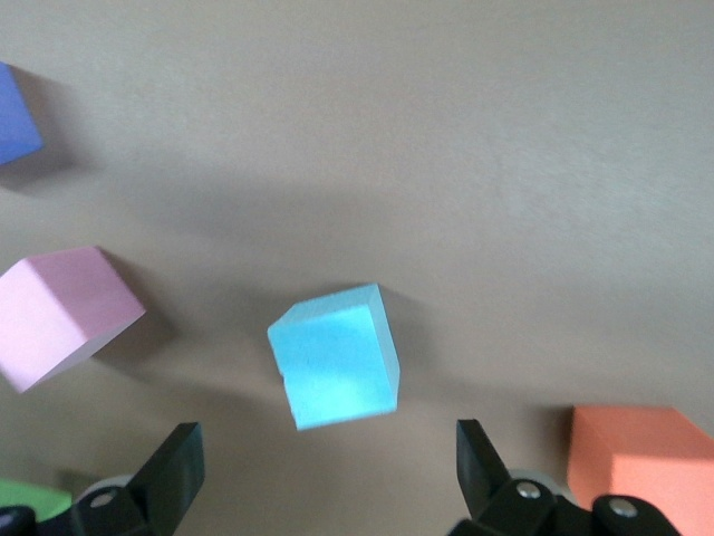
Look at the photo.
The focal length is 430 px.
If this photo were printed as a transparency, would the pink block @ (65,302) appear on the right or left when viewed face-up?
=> left
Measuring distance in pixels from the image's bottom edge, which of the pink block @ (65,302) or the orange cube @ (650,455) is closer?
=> the orange cube
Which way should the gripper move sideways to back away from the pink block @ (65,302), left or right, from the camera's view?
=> right
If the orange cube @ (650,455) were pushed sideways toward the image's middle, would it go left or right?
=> left
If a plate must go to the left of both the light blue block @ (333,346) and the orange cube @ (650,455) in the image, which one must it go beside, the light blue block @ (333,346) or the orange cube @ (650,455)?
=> the light blue block
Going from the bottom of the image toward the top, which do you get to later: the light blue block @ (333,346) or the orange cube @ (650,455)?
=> the light blue block
